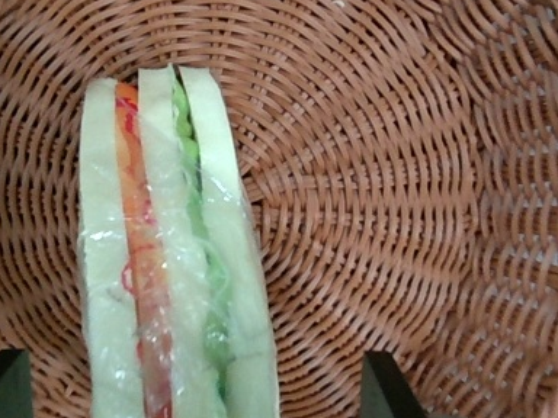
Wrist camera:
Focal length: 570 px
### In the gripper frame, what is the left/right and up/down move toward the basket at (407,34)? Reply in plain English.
The in-plane displacement from the gripper axis to the basket at (407,34) amounts to 76mm to the right and 99mm up.

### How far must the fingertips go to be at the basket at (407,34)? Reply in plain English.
Distance from the claw tips to the basket at (407,34) is estimated at 143mm.

